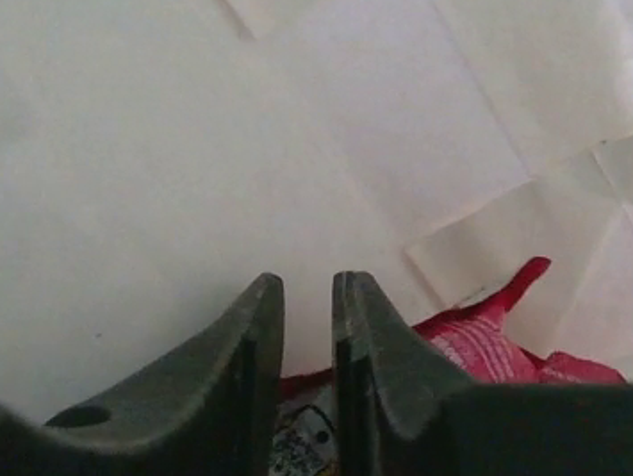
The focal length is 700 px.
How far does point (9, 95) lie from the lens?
0.407ft

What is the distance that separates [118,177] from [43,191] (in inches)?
0.62

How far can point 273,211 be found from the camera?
6.50 inches

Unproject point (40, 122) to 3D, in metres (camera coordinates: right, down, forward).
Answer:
(-0.050, -0.021, 0.127)

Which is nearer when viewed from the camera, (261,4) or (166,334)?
(166,334)

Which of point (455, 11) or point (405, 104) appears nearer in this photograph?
point (405, 104)

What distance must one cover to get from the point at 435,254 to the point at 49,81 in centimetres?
11.8

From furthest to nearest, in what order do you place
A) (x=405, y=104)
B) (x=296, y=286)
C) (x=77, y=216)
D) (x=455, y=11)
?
(x=455, y=11) → (x=405, y=104) → (x=296, y=286) → (x=77, y=216)

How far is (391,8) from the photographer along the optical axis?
22.6cm

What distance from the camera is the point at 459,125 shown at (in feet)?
0.772

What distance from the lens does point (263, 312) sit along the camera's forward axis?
0.116m

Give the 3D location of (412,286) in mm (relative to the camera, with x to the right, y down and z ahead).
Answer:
(27, 13, 194)

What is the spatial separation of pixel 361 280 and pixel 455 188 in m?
0.095

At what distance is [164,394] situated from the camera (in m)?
0.081

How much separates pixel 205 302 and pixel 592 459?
119 millimetres

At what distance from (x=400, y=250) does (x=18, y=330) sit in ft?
0.345

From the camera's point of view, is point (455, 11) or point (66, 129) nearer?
point (66, 129)

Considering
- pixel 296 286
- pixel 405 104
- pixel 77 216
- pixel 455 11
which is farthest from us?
pixel 455 11

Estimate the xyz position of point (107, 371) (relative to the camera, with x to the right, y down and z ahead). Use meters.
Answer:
(-0.037, 0.023, 0.127)

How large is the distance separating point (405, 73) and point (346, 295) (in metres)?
0.115

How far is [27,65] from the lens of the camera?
0.128 meters

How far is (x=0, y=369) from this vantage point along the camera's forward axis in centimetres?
11.4

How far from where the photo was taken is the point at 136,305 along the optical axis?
133 mm
